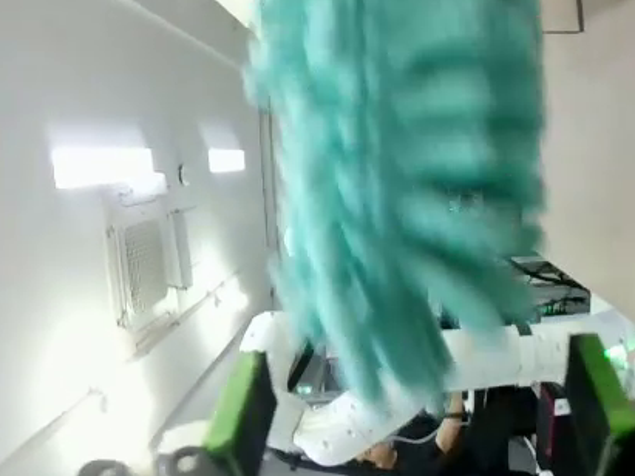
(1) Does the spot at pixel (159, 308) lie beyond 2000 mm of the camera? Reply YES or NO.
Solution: YES
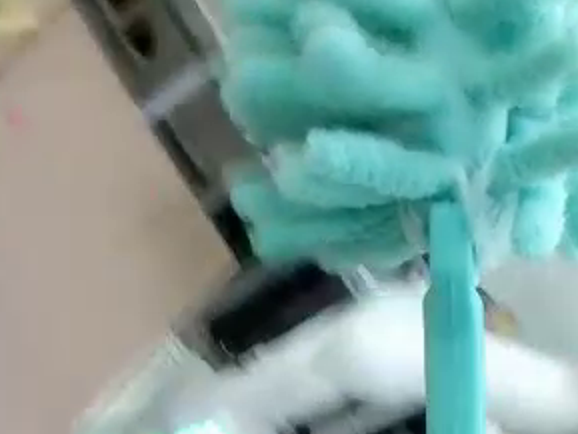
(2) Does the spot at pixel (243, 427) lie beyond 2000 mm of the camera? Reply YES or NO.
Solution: NO
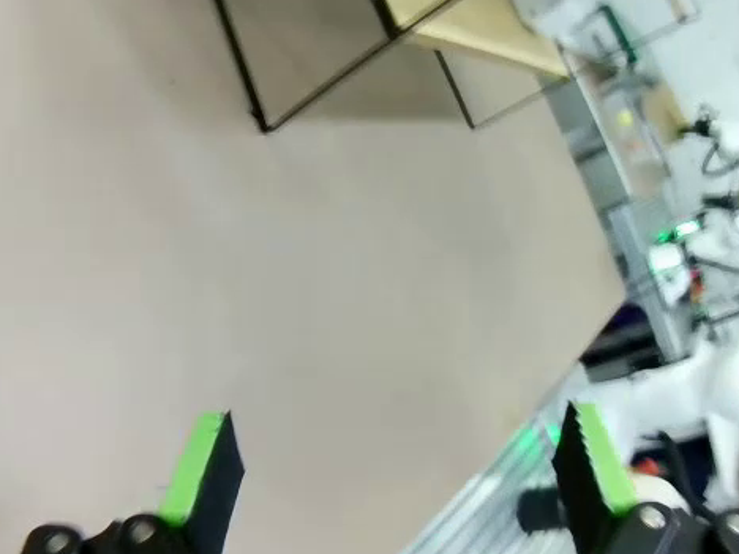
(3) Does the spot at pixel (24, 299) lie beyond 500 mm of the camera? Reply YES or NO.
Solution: NO
